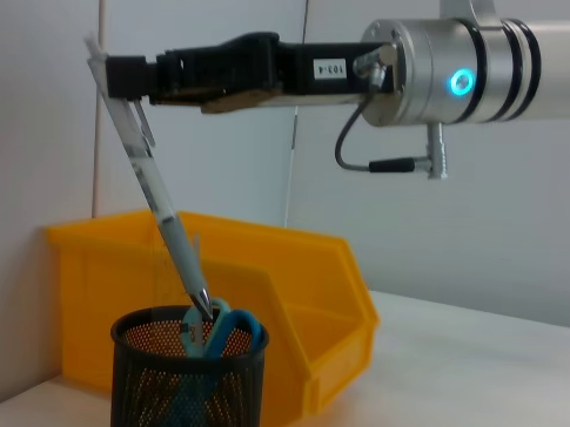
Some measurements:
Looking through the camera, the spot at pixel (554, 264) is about eight hundred forty-seven millimetres away.
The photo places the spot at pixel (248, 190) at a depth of eight hundred thirty-six millimetres.
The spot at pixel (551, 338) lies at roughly seven hundred fifty-six millimetres from the camera.
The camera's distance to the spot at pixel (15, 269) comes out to four hundred ninety-four millimetres.
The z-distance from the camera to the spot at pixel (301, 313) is five hundred seventy-three millimetres.
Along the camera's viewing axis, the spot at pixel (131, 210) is six hundred sixteen millimetres out.
